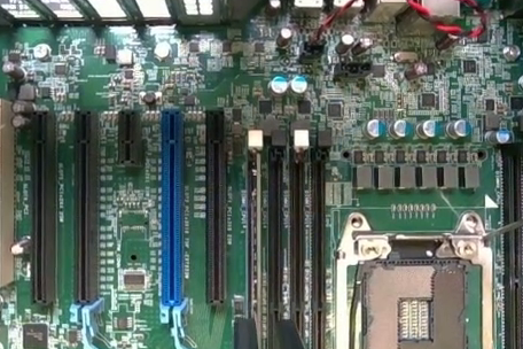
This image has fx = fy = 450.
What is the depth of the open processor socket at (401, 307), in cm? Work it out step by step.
Physical span ≈ 7.8 cm
Opposite edges: (335, 307), (493, 307)
Span in pixels = 493 - 335 = 158 px
Depth = focal length × physical span / span in pixels = 450 × 7.8 / 158 = 22.2 cm
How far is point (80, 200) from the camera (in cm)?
20.7
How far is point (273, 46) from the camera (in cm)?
22.0
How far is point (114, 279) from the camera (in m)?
0.217
